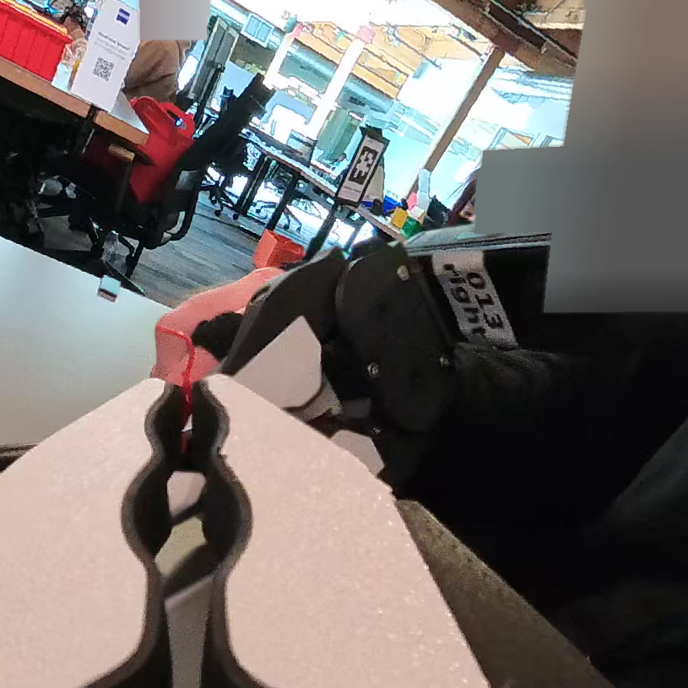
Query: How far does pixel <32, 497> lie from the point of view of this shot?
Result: ~8.4 cm
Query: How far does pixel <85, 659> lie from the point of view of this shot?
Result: ~6.3 cm
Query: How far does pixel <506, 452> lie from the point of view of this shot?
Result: ~39.9 cm
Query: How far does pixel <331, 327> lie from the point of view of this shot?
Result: ~25.5 cm
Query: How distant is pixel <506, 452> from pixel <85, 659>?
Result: ~35.4 cm
